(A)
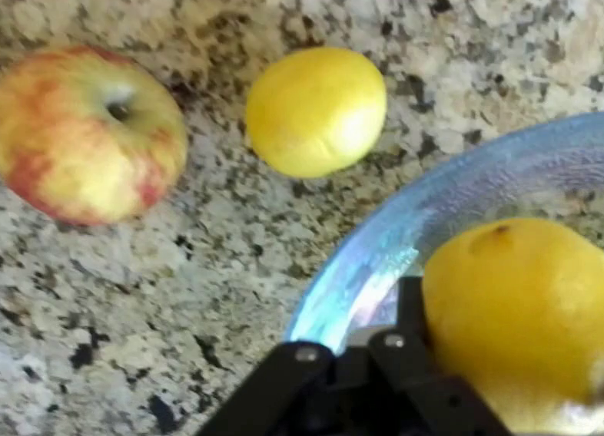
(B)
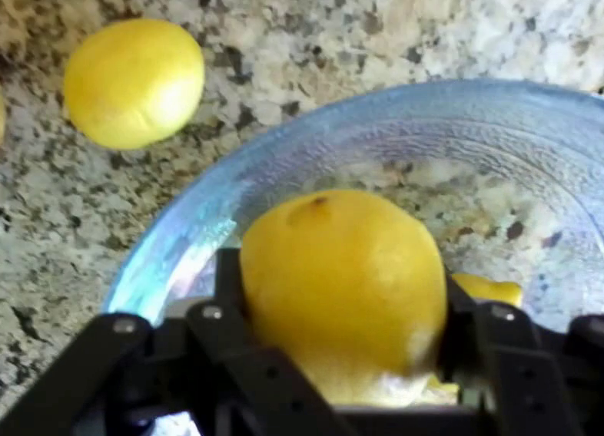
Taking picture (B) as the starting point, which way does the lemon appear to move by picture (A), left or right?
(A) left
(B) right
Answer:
(B) right
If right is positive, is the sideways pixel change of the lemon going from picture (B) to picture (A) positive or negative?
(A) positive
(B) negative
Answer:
(A) positive
